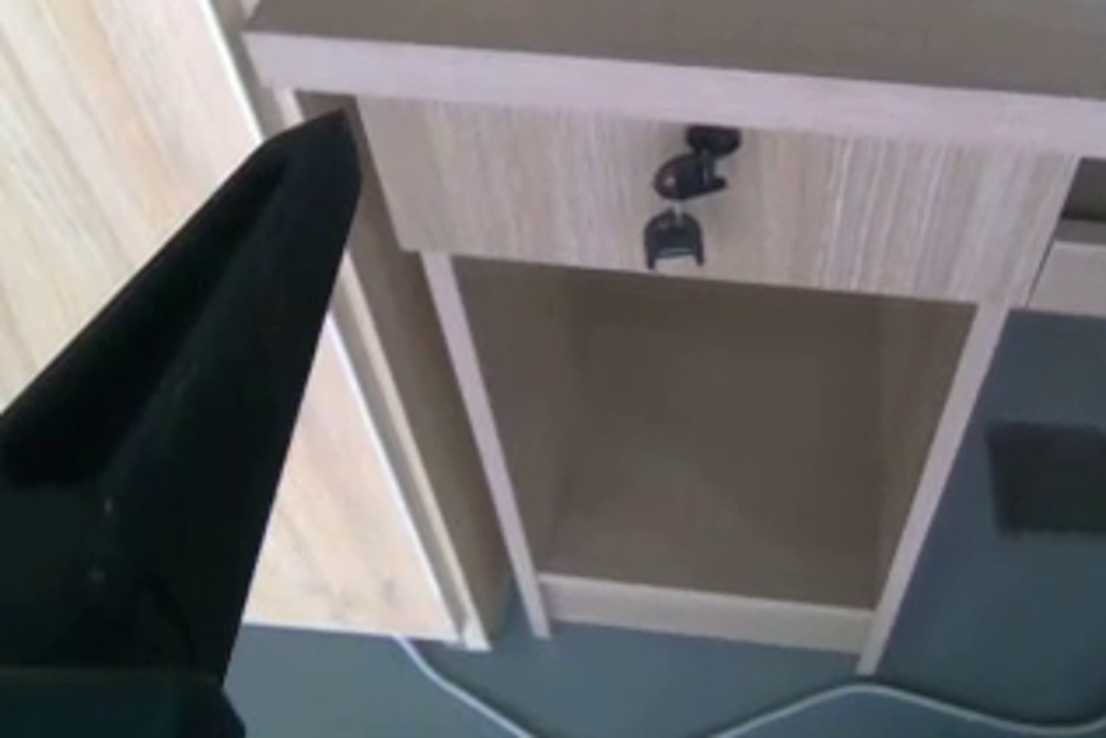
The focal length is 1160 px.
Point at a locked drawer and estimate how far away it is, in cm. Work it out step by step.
Pixel: (845, 211)
Edges: (380, 174), (1046, 231)
Apparent size = sqrt((1046 - 380)^2 + (231 - 174)^2) = 668 px
Actual size ≈ 28.4 cm
Depth = focal length * actual size / apparent size = 1160 * 28.4 / 668 = 49.3 cm
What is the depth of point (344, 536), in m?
0.772
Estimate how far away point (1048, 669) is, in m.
0.993
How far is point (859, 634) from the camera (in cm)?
94.0
